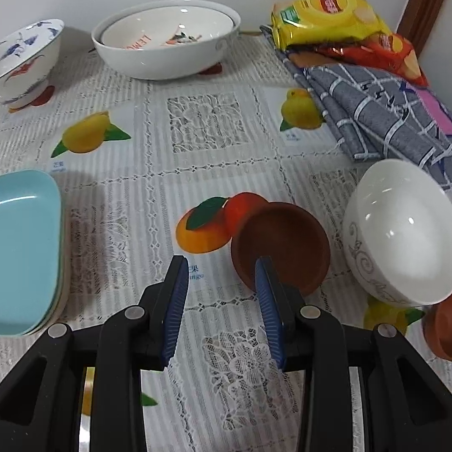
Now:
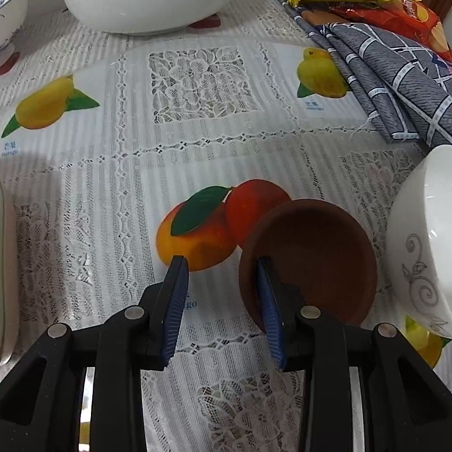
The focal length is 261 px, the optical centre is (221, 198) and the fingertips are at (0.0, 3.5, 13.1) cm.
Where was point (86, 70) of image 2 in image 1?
[118, 109]
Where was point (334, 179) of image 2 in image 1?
[304, 191]
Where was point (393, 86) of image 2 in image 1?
[355, 117]
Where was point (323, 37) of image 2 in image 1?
[304, 78]
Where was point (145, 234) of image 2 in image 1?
[168, 228]
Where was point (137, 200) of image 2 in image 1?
[162, 205]
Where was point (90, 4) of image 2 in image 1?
[118, 55]
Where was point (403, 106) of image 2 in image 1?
[363, 132]
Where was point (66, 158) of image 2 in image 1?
[107, 176]
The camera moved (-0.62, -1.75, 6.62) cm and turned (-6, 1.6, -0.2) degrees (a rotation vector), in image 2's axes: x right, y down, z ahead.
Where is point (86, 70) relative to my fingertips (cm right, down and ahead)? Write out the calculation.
In image 1: (118, 109)
Lens distortion: too large to triangulate
Estimated depth ≈ 18.0 cm
Right of the camera ≈ -11.4 cm
Down from the camera ≈ -10.8 cm
From the fingertips = (right, down, depth) - fingertips = (-11.4, -10.8, 18.0) - (0.0, 3.5, 13.1) = (-11.4, -14.3, 4.9) cm
Between the fingers? no
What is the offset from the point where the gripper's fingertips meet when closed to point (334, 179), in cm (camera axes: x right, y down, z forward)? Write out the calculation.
In image 1: (304, 191)
Lens distortion: too large to triangulate
Estimated depth ≈ 16.5 cm
Right of the camera ≈ 7.6 cm
Down from the camera ≈ -1.3 cm
From the fingertips = (right, down, depth) - fingertips = (7.6, -1.3, 16.5) - (0.0, 3.5, 13.1) = (7.6, -4.8, 3.4) cm
Between the fingers? no
